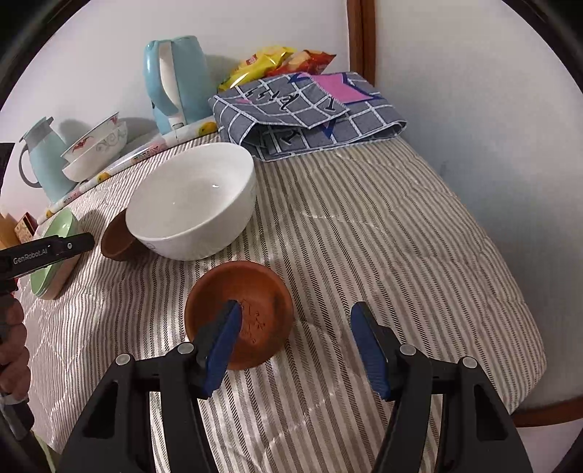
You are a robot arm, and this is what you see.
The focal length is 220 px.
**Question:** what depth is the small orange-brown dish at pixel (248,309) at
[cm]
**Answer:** ~15.0 cm

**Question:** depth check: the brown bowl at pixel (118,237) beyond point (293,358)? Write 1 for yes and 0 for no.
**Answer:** 1

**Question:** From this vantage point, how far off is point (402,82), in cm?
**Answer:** ~34.9 cm

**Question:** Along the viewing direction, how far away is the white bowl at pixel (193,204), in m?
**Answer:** ~0.204 m

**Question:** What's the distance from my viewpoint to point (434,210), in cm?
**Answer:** ~20.3 cm

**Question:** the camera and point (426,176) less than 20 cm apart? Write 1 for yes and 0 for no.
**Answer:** 0

